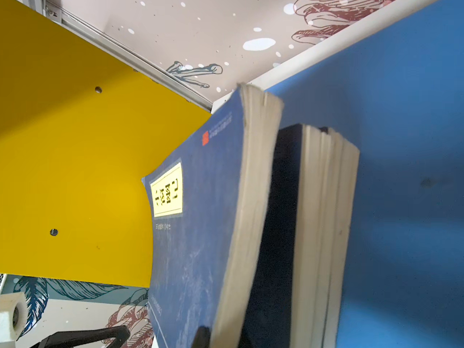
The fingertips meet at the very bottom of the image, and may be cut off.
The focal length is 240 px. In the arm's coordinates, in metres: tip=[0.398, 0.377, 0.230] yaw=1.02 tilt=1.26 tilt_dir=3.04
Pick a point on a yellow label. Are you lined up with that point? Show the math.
Yellow label: at (166, 188)
Spot straight below the gripper: (271, 340)
Gap right in the picture ≈ -0.068 m
Gap up in the picture ≈ 0.103 m
Picture right, in the arm's axes = (cos(yaw), sin(yaw)) = (cos(1.02), sin(1.02)) = (0.523, 0.852)
Picture up, in the arm's axes = (-sin(yaw), cos(yaw)) = (-0.852, 0.523)
Move = gap right × picture right + gap up × picture up = -0.068 × (0.523, 0.852) + 0.103 × (-0.852, 0.523) = (-0.123, -0.004) m
Goal = tip + move = (0.398, 0.377) + (-0.123, -0.004) = (0.275, 0.373) m
Length of the move = √((-0.123)² + (-0.004)²) = 0.123 m
Lined up (within 0.02 m)? 0.123 ≥ 0.02, so no
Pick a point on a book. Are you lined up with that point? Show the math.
Book: at (190, 258)
Spot straight below the gripper: (271, 340)
Gap right in the picture ≈ -0.027 m
Gap up in the picture ≈ 0.038 m
Picture right, in the arm's axes = (cos(yaw), sin(yaw)) = (cos(1.02), sin(1.02)) = (0.523, 0.852)
Picture up, in the arm's axes = (-sin(yaw), cos(yaw)) = (-0.852, 0.523)
Move = gap right × picture right + gap up × picture up = -0.027 × (0.523, 0.852) + 0.038 × (-0.852, 0.523) = (-0.046, -0.003) m
Goal = tip + move = (0.398, 0.377) + (-0.046, -0.003) = (0.352, 0.374) m
Length of the move = √((-0.046)² + (-0.003)²) = 0.046 m
Lined up (within 0.02 m)? 0.046 ≥ 0.02, so no
